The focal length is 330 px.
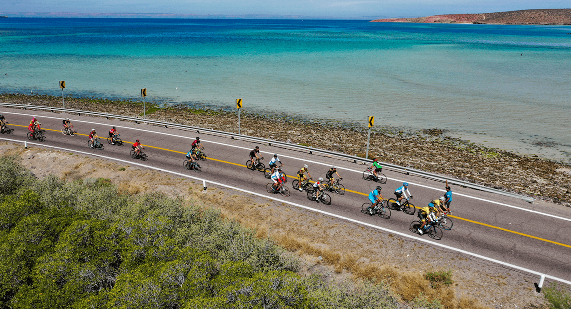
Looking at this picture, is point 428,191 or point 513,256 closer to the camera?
point 513,256

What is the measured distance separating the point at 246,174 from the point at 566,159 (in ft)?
89.0

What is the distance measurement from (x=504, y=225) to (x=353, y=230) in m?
7.72

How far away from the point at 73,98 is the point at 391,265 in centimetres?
4836

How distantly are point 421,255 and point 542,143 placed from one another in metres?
25.8

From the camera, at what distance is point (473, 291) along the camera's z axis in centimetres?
1231

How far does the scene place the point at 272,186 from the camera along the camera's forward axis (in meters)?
19.4

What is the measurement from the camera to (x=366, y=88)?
54.6m

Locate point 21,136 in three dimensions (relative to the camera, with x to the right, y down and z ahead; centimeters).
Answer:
(-2351, -158, 2898)

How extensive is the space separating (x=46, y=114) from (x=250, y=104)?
23265 mm

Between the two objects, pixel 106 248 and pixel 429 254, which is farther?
pixel 429 254

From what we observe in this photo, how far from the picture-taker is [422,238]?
15.5 m

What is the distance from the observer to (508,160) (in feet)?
89.2

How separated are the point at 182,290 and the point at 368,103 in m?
40.4

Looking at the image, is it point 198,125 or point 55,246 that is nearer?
point 55,246

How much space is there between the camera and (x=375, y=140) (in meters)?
31.8

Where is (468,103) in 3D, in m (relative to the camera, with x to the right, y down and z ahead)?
(25.47, -7.09, 45.28)

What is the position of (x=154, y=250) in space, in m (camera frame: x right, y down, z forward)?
(-4.71, 3.43, 11.69)

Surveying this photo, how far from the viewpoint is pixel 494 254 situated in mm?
14305

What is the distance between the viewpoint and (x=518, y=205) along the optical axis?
18297 millimetres

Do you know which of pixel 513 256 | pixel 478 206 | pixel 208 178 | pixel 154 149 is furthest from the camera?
pixel 154 149

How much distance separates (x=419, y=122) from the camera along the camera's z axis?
37.5 meters

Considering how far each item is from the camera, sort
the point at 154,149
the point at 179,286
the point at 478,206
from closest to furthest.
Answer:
the point at 179,286
the point at 478,206
the point at 154,149
